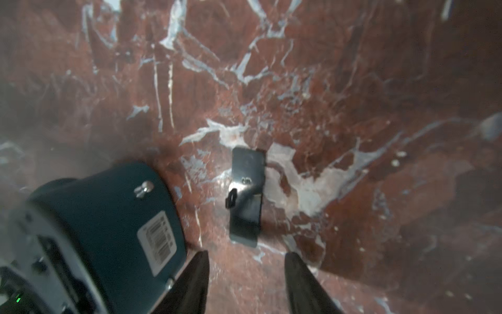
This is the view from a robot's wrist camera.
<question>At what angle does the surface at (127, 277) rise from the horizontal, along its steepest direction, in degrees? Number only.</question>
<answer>88</answer>
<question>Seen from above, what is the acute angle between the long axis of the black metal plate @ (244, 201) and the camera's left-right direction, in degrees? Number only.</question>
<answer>86</answer>
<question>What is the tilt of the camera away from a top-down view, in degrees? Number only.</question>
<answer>26</answer>
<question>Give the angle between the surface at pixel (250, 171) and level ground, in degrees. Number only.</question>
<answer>0</answer>
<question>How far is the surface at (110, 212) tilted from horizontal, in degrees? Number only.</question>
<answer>90</answer>
